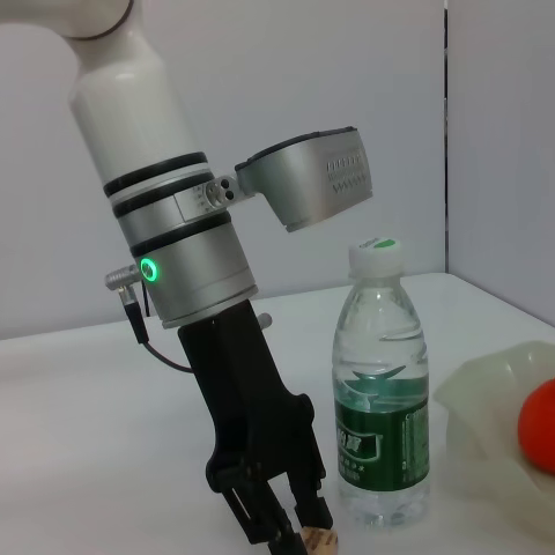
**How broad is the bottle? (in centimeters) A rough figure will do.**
6

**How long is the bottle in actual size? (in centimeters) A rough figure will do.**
18

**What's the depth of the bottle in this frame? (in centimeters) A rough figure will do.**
41

